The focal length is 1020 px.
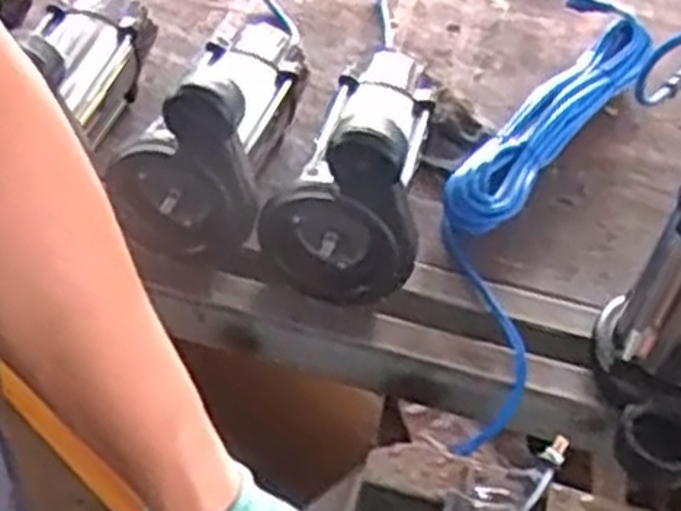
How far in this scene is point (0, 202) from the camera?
44.4 centimetres

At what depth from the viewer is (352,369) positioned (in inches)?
31.58

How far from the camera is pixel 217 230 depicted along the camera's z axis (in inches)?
31.43

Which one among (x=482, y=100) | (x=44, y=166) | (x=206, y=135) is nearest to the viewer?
(x=44, y=166)

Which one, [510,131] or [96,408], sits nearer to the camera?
[96,408]

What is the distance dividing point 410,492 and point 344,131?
25.1 cm

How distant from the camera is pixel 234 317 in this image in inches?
31.03

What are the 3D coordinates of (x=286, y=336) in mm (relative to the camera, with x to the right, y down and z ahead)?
(-42, 63, 793)

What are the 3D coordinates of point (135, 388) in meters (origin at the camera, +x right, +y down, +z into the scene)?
(-0.094, 0.061, 0.463)

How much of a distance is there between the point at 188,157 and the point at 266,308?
133mm

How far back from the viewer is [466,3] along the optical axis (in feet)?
3.670

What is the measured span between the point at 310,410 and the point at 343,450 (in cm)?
6.9

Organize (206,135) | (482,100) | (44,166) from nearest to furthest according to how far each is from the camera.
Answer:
(44,166) < (206,135) < (482,100)

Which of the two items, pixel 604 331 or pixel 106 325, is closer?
pixel 106 325

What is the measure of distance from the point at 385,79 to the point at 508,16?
0.309 metres

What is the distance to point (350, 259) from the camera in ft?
2.582

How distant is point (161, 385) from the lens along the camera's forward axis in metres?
0.469

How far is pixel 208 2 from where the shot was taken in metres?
1.066

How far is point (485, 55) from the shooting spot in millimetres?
1041

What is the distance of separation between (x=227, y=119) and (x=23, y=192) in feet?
0.967

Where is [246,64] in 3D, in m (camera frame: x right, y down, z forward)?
(-0.082, -0.166, 0.871)

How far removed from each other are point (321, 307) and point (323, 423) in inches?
21.18

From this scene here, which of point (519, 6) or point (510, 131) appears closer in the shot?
point (510, 131)
